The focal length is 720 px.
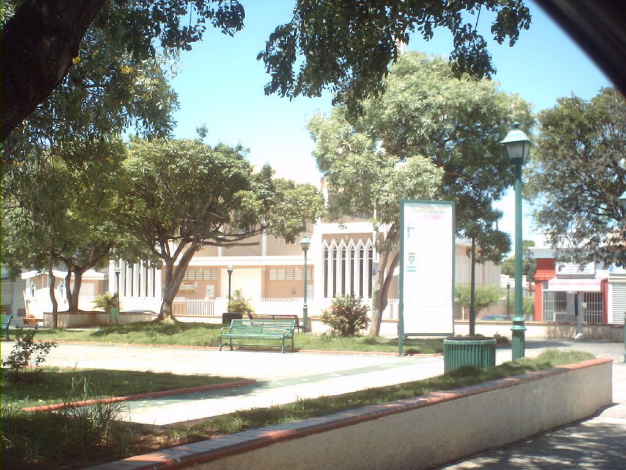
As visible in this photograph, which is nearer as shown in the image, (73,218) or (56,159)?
(56,159)

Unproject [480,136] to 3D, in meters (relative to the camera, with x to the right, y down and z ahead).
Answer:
(5.69, -3.36, 24.56)

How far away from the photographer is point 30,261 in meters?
36.6

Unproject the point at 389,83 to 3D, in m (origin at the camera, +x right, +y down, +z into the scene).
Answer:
(2.58, -5.10, 24.33)

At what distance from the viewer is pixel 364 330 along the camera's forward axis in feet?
89.3

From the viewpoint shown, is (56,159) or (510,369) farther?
(56,159)

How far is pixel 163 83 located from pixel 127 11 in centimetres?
381

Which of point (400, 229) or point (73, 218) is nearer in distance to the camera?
point (400, 229)

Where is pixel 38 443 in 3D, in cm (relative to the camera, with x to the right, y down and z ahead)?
(-212, 161, 559)

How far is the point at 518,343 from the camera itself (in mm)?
12312

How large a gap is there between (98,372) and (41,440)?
9211 mm

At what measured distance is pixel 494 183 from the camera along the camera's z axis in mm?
24750

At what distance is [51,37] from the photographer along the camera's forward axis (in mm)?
5305

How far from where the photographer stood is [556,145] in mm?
29953

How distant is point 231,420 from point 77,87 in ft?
20.0

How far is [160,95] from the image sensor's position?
12992mm

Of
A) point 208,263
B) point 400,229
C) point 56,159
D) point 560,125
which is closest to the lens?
point 56,159

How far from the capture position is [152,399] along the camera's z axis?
11.0 metres

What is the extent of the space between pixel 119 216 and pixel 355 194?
10679 millimetres

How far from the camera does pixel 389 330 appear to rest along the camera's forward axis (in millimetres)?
31500

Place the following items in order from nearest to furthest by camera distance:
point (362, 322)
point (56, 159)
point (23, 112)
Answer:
1. point (23, 112)
2. point (56, 159)
3. point (362, 322)

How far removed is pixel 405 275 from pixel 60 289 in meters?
43.9

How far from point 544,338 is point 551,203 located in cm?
588
